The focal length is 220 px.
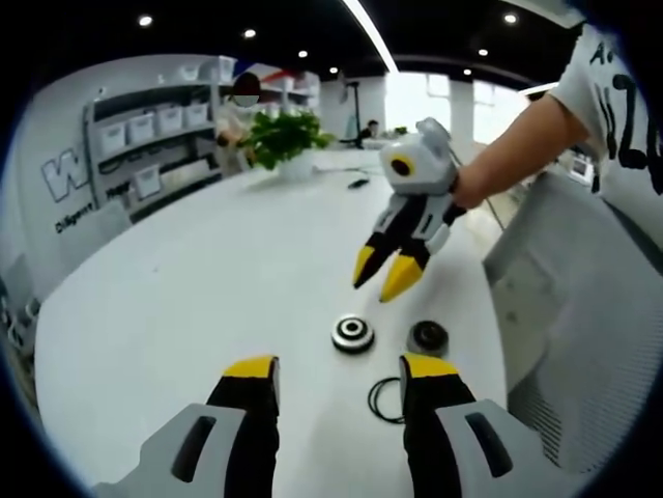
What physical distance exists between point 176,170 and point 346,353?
260.3cm

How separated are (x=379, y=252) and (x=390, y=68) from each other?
5.52 meters

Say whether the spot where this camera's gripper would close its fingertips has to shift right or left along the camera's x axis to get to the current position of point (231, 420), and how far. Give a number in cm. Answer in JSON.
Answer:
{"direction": "left", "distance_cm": 3.7}

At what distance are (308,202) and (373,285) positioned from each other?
0.39 metres

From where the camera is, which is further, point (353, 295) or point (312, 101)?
point (312, 101)

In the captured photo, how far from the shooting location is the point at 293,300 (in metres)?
0.28

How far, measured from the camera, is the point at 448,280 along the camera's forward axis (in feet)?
0.94

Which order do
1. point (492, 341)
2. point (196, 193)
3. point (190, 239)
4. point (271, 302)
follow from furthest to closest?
1. point (196, 193)
2. point (190, 239)
3. point (271, 302)
4. point (492, 341)

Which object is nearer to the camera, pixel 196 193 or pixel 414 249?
pixel 414 249

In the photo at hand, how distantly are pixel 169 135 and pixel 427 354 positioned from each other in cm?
244.8

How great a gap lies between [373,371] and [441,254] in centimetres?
24.1

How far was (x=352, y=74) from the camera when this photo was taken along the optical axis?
153.77 inches

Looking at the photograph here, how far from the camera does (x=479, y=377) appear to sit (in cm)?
15.9

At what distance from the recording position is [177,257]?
0.39 m

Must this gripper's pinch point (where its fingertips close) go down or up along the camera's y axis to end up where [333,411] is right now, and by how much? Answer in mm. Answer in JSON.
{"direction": "down", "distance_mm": 74}

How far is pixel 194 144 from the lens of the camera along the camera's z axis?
2.09 meters

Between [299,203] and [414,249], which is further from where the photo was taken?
[299,203]

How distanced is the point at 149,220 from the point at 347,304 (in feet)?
3.06

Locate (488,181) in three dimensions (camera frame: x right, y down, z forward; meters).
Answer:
(0.207, -0.101, 0.235)

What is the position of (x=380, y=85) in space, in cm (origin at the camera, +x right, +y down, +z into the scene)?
(102.8, -389.5, 389.1)

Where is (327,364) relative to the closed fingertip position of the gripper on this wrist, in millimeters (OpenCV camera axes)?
(-11, 48, 80)

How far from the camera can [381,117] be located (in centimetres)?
425.5

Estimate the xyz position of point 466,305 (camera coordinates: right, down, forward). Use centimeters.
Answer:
(16.8, 6.4, 24.3)

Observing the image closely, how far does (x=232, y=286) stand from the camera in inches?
12.00

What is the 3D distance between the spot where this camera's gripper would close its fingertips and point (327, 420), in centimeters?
8.6

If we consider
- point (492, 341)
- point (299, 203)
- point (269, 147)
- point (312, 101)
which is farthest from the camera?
point (312, 101)

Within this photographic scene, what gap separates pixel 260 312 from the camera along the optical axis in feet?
0.85
